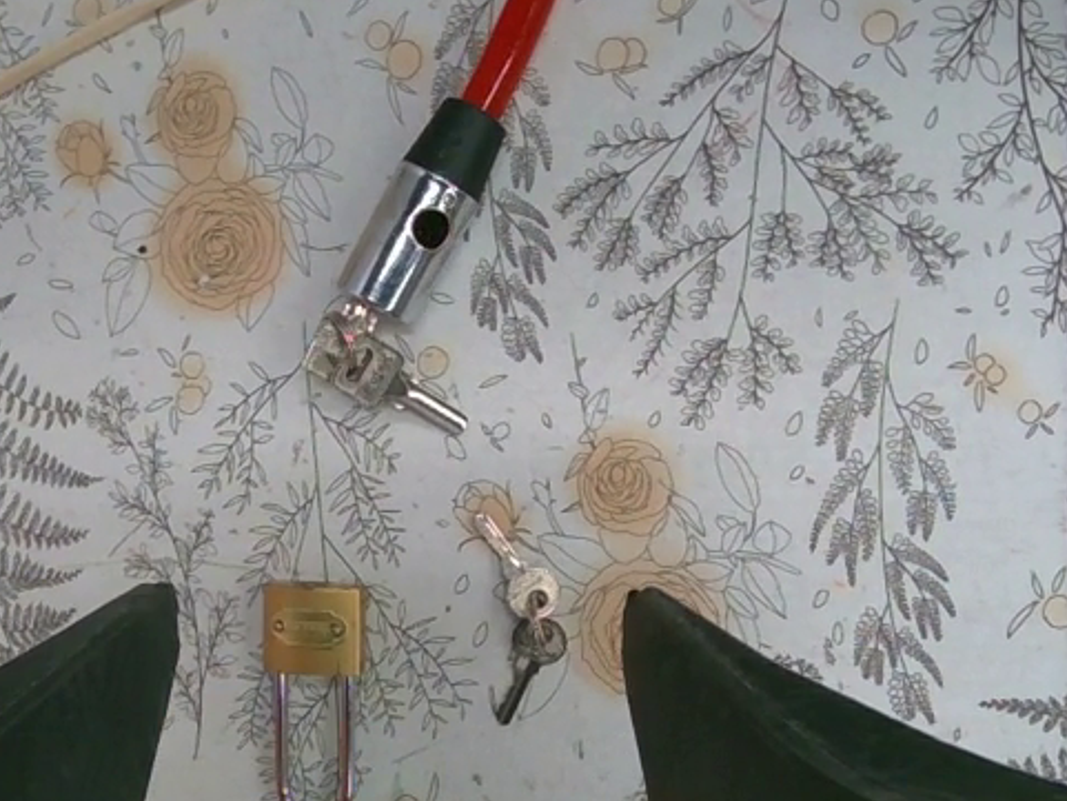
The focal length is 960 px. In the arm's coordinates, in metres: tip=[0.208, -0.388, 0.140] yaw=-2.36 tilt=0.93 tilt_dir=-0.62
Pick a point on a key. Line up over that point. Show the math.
Key: pixel (531, 582)
Where the gripper would land: (502, 564)
Offset right in the picture ≈ 0.009 m
Offset up in the picture ≈ -0.006 m
Picture right, in the arm's axes = (cos(yaw), sin(yaw)) = (cos(-2.36), sin(-2.36)) = (-0.710, -0.704)
Picture up, in the arm's axes = (-sin(yaw), cos(yaw)) = (0.704, -0.710)
Move = offset right · picture right + offset up · picture up = 0.009 · (-0.710, -0.704) + (-0.006) · (0.704, -0.710) = (-0.011, -0.002) m
Target = tip + move = (0.208, -0.388) + (-0.011, -0.002) = (0.197, -0.390) m
Distance to move = √((-0.011)² + (-0.002)²) = 0.011 m
Lined up before the move (within 0.02 m)? 0.011 < 0.02, so yes
